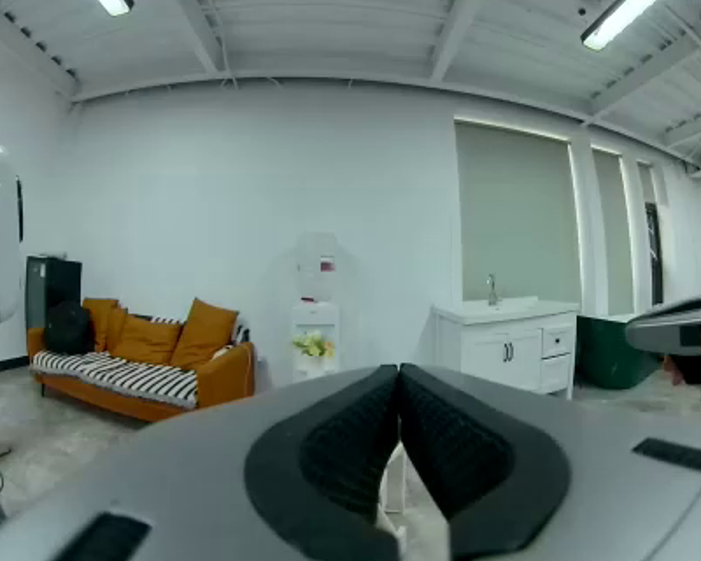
Prompt: does pixel (x=587, y=197) sit further than 4.4 feet away from the lens
Response: yep

Prompt: From this vantage point, how far off is pixel (x=311, y=216)? A rough figure will do. Say it as you would aloud.
Response: seven feet

Prompt: Please report the distance between the lens and pixel (x=283, y=211). A rough figure will do. Say it as you would aloud.
Response: seven feet

Prompt: What distance separates pixel (x=316, y=162) from the camera? A rough figure will do. Say it as you would aloud.
Response: six feet

